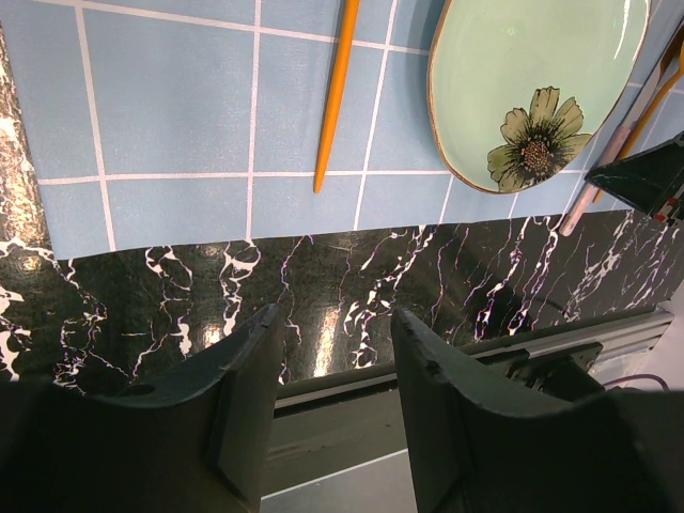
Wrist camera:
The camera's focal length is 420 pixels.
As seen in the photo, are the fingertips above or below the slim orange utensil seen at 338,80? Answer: In the photo, the fingertips are below the slim orange utensil seen at 338,80.
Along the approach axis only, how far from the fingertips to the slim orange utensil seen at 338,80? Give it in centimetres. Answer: Estimated 16.2 centimetres.
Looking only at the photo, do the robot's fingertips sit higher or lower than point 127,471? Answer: The robot's fingertips are higher in the photo.
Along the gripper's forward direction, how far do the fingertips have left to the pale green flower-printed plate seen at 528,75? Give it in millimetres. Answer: Estimated 224 millimetres.
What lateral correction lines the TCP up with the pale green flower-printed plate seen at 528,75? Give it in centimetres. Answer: About 13.9 centimetres to the right.
